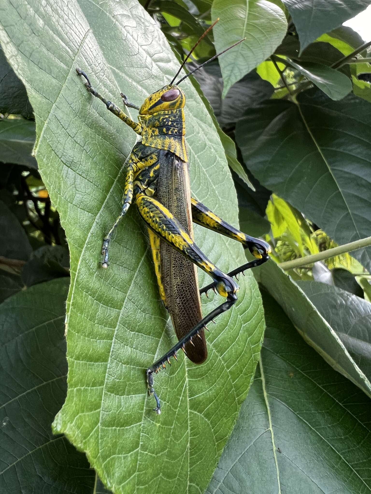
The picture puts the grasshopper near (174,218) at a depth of 11.5 cm.
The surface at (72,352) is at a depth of 8.1 cm.
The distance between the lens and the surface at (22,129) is 15.8 cm.
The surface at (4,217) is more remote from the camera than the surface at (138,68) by 5.5 cm.
